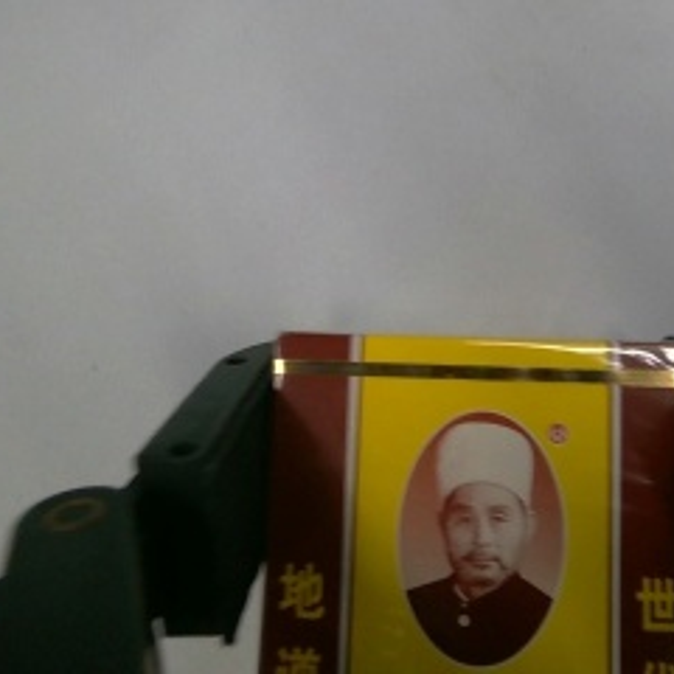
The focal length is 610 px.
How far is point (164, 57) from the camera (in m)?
0.115
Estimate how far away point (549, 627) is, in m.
0.069
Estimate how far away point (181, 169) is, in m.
0.112
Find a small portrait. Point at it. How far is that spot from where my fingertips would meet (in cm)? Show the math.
Where the fingertips would meet: pixel (471, 372), depth ≈ 11.2 cm
Small portrait: pixel (478, 523), depth ≈ 7.1 cm
Ahead = object depth − fingertip depth = 7.1 − 11.2 = -4.1 cm
Right of the fingertips ≈ -0.2 cm
Down from the fingertips ≈ 1.5 cm
Straight-line distance = √(ahead² + right² + down²) = √((-4.1)² + (-0.2)² + 1.5²) = 4.4 cm
